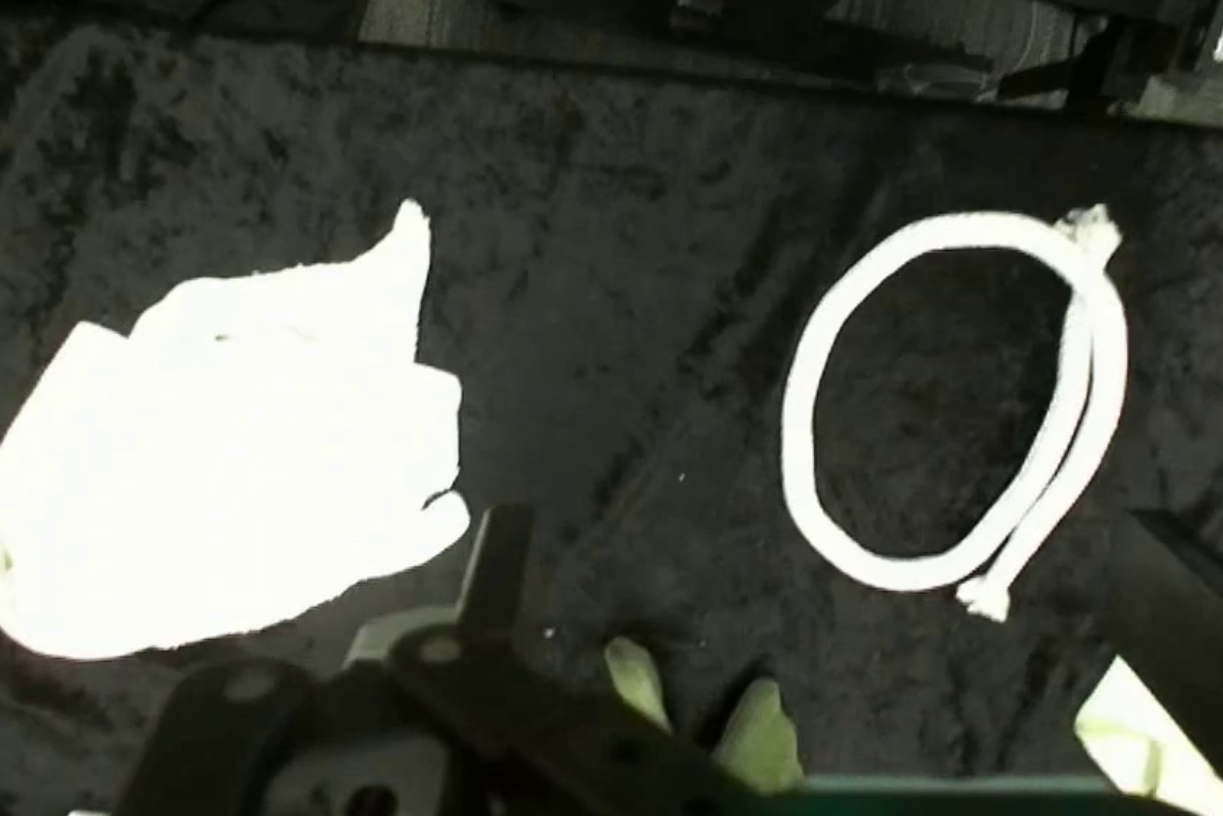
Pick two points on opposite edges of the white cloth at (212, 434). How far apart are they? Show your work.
Physical span ≈ 15.6 cm
Edge pixels: (164, 297), (279, 620)
Apparent span = √((279 - 164)² + (620 - 297)²) = 343 px
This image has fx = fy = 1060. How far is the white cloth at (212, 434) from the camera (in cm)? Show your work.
Distance from the camera = focal length · physical span / apparent span = 1060 · 15.6 / 343 = 48.2 cm
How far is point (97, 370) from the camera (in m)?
0.476
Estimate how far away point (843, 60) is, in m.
1.220
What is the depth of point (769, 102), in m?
0.469
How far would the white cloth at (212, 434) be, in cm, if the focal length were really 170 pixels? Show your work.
Distance from the camera = focal length · physical span / apparent span = 170 · 15.6 / 343 = 7.7 cm
